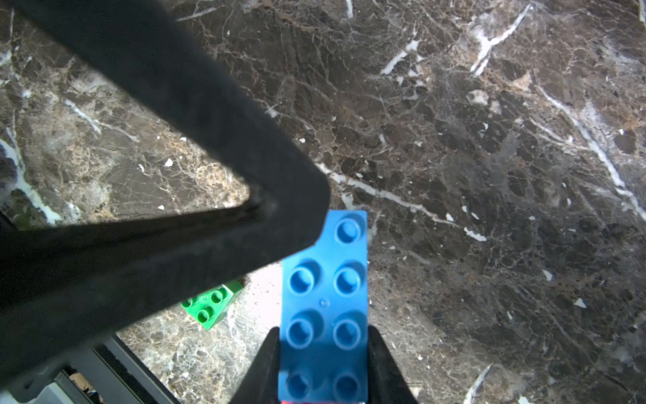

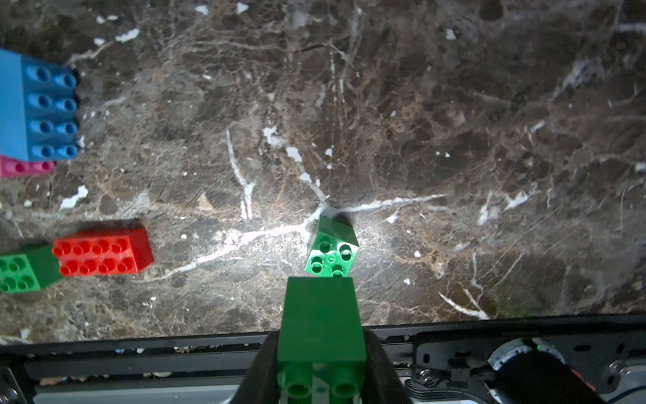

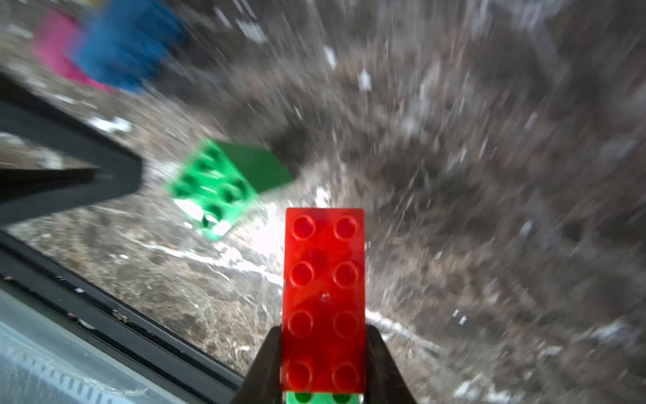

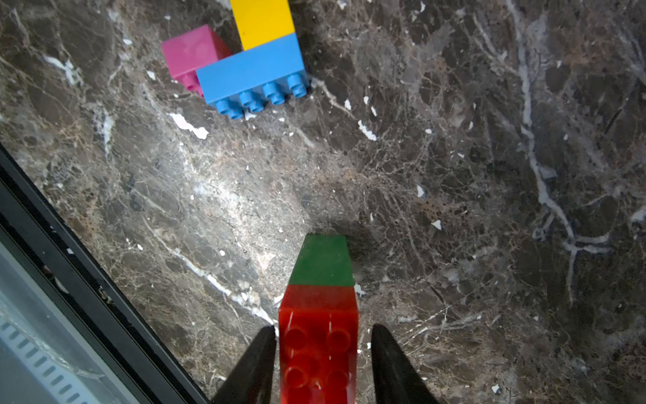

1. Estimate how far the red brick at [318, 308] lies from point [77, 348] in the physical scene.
26.5 cm
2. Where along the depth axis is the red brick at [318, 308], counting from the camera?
8.9 cm
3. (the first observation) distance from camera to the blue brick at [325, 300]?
7.7 cm
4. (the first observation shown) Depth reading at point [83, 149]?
20.2 cm
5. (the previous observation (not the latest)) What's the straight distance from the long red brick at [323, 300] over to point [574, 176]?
18.8 cm
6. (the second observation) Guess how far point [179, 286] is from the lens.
21.0 cm
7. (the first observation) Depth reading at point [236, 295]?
17.6 cm
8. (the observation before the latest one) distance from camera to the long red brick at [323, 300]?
8.0 cm
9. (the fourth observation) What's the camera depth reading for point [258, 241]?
18.3 cm
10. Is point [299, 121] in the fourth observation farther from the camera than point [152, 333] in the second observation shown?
no
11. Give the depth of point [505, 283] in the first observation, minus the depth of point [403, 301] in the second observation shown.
-4.0 cm
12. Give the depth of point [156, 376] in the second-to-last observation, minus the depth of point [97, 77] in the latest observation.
4.4 cm
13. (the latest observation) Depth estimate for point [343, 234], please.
17.9 cm
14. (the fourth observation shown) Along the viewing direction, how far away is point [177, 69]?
13.8 cm
